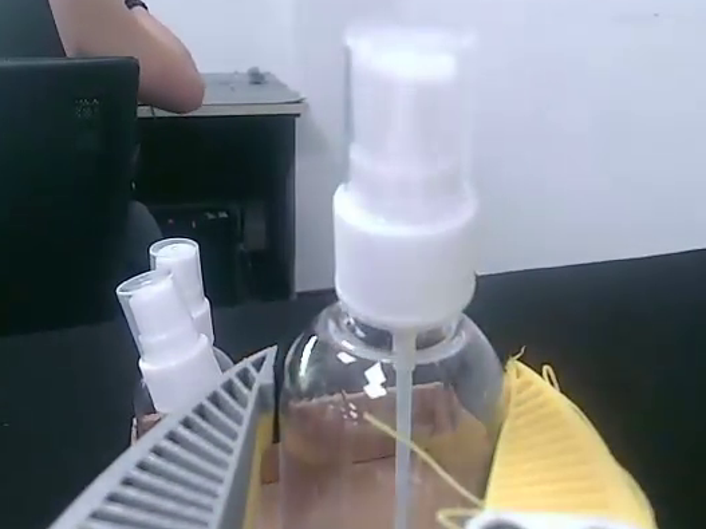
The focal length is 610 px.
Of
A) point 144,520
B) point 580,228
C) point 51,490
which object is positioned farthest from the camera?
point 580,228

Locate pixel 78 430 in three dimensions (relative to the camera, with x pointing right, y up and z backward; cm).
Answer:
(-15.9, -9.6, -35.7)

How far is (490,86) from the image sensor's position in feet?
4.013

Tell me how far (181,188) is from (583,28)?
1.278m

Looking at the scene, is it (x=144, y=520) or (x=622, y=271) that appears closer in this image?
(x=144, y=520)

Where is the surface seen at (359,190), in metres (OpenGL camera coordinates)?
(0.001, 0.011, -0.094)

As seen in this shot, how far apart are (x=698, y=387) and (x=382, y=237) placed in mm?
433

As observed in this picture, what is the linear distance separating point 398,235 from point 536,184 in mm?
1102

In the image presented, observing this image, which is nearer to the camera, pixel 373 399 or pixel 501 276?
pixel 373 399

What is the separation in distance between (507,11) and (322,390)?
1181 millimetres

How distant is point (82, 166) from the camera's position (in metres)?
0.616

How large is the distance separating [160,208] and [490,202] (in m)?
1.063

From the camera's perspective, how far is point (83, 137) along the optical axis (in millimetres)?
604

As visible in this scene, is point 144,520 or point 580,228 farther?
point 580,228

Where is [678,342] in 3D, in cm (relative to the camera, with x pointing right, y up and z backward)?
(26.6, -6.3, -49.9)

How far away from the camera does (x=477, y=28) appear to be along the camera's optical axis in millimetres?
1243

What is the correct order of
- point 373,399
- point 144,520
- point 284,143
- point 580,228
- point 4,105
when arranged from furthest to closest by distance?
point 284,143, point 580,228, point 4,105, point 373,399, point 144,520

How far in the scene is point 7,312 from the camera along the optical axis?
2.122 ft

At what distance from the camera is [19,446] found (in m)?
0.341

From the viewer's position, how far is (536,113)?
3.614 ft

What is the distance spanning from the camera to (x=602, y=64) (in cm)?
92.8

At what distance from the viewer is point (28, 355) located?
425 millimetres

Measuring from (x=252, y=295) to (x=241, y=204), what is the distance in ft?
1.157
